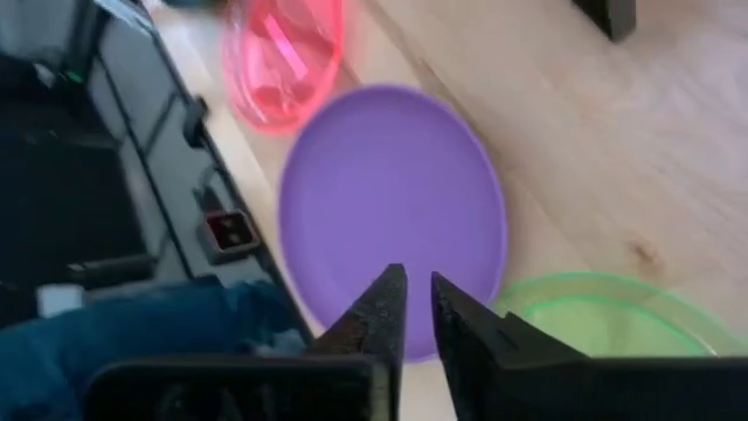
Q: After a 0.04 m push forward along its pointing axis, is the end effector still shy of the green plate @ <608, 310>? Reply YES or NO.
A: YES
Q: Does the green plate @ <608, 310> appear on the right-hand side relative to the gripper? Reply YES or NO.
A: YES
